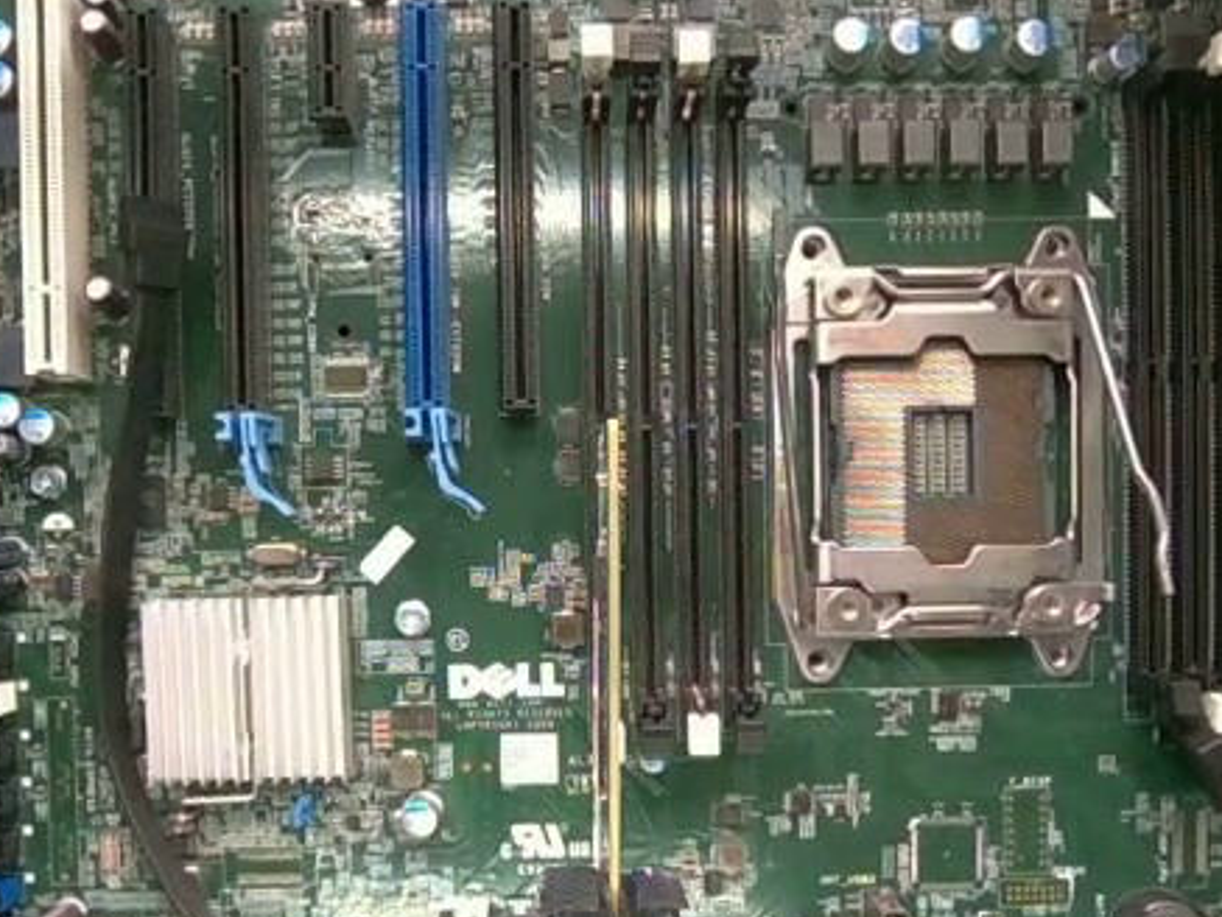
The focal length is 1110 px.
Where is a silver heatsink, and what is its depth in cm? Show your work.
Pixel: (247, 677)
Opposite edges: (145, 697), (349, 691)
Apparent size = sqrt((349 - 145)^2 + (697 - 691)^2) = 204 px
Actual size ≈ 4.5 cm
Depth = focal length * actual size / apparent size = 1110 * 4.5 / 204 = 24.5 cm
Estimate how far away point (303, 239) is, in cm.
25.1
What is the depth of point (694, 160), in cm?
24.9
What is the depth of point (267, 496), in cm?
23.8
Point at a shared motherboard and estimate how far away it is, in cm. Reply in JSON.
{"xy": [652, 485], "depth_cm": 25.0}
